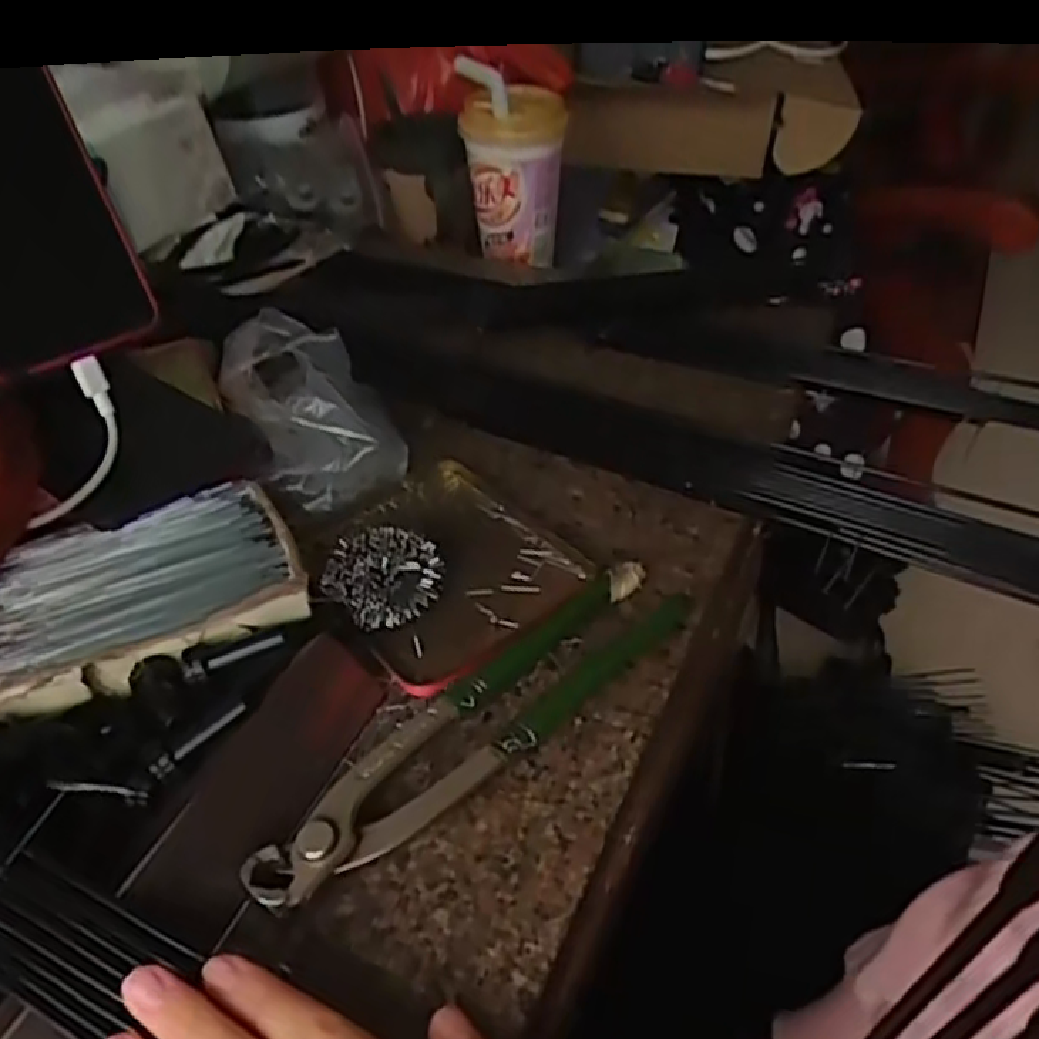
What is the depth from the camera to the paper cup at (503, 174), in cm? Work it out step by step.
Edges: (494, 67), (503, 262)
Actual size parallel to the image plane ≈ 15.1 cm
Size in the image = √((503 - 494)² + (262 - 67)²) = 195 px
Focal length ≈ 930 px
Depth = focal length · actual size / size in the image = 930 · 15.1 / 195 = 72.0 cm
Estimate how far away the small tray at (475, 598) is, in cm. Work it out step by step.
Edges: (393, 681), (569, 544)
Actual size parallel to the image plane ≈ 10.1 cm
Size in the image = √((569 - 393)² + (681 - 544)²) = 223 px
Depth = focal length · actual size / size in the image = 930 · 10.1 / 223 = 42.1 cm
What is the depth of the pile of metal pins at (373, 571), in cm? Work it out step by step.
Edges: (319, 578), (444, 578)
Actual size parallel to the image plane ≈ 5.4 cm
Size in the image = 444 - 319 = 125 px
Depth = focal length · actual size / size in the image = 930 · 5.4 / 125 = 40.2 cm
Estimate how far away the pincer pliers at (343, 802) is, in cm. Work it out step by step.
Edges: (263, 907), (676, 593)
Actual size parallel to the image plane ≈ 19.6 cm
Size in the image = √((676 - 263)² + (907 - 593)²) = 519 px
Depth = focal length · actual size / size in the image = 930 · 19.6 / 519 = 35.1 cm
